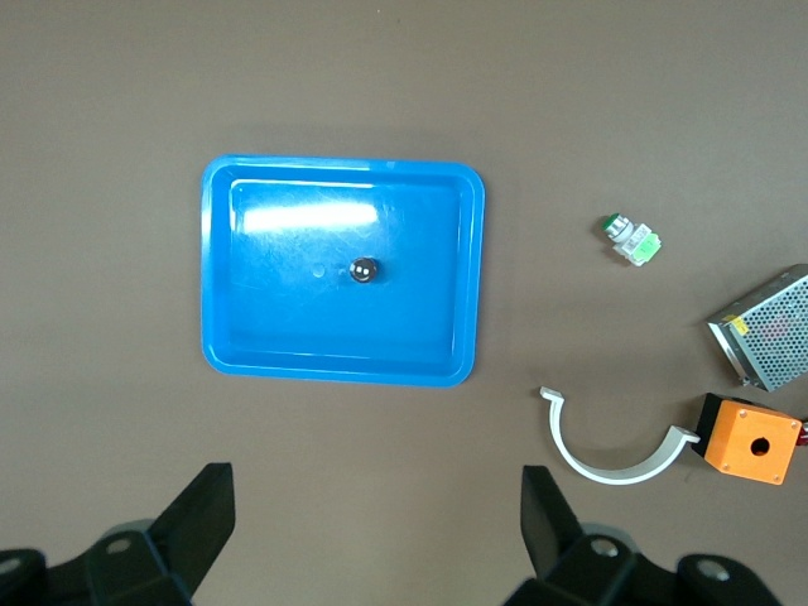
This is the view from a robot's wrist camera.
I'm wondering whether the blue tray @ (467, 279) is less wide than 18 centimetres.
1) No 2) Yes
1
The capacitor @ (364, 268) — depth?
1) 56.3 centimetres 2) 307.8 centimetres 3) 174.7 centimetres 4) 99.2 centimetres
1
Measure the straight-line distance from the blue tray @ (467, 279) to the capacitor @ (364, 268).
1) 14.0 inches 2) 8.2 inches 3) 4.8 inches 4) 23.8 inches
3
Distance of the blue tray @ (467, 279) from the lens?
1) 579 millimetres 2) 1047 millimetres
1
